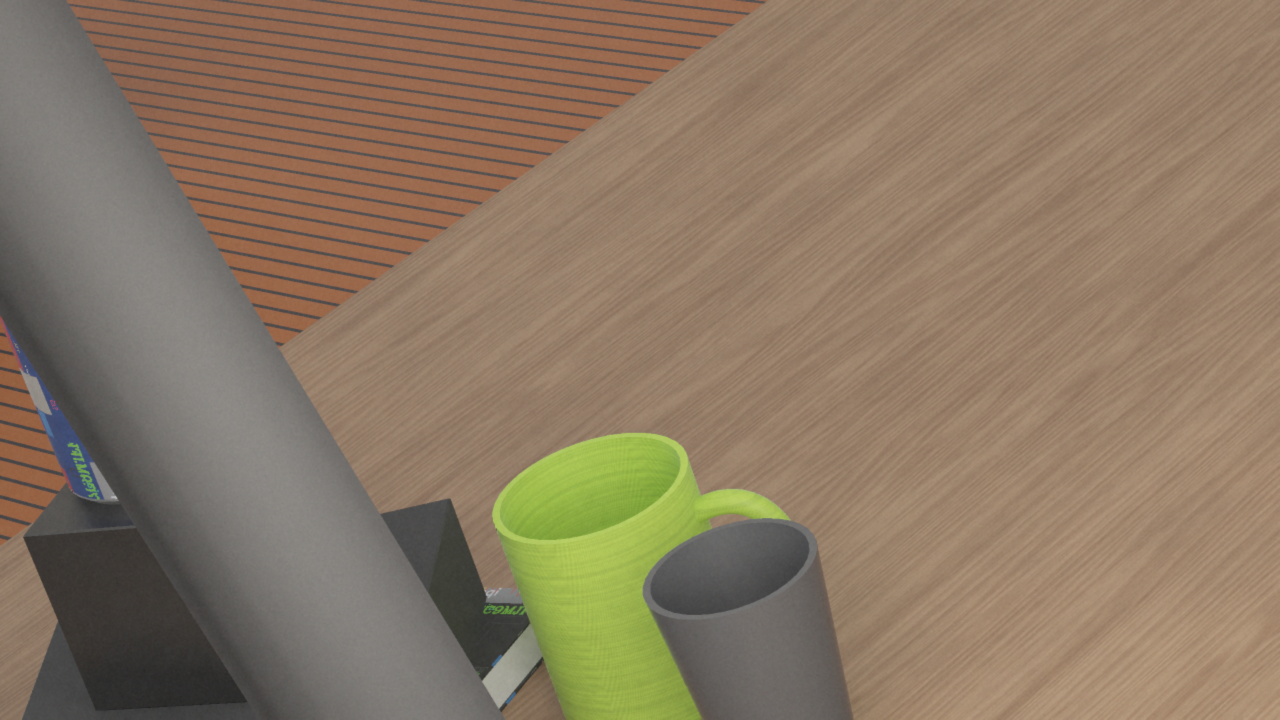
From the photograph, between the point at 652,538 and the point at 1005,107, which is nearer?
the point at 652,538

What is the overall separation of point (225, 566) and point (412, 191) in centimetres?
247.7

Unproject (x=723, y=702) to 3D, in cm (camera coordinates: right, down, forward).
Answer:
(3.1, 12.8, 172.1)

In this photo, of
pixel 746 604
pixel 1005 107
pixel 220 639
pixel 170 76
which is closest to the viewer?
pixel 220 639

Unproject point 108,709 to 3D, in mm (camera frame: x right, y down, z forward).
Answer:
(-212, 139, 1842)

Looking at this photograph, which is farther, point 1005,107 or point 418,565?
point 1005,107

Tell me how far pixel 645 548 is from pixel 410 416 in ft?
1.214

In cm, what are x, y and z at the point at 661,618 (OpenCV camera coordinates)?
(0.8, 9.6, 171.1)

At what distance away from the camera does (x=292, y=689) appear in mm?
1474

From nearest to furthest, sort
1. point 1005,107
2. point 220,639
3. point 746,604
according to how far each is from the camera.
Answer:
point 220,639
point 746,604
point 1005,107

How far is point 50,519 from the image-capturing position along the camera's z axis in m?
1.813

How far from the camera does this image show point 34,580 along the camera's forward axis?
2124 mm

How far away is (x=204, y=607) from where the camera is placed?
146.7 centimetres

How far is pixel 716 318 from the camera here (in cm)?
214.9

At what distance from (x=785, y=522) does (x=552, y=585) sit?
0.387 ft

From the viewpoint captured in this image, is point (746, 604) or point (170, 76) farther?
point (170, 76)

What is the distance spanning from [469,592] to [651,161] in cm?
46.5

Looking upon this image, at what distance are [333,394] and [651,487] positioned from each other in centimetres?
36.4

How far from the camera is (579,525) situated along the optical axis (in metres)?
1.881

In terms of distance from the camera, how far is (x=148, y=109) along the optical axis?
4264 mm

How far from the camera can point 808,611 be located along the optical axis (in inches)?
67.33

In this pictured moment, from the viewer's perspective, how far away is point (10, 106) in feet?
4.511
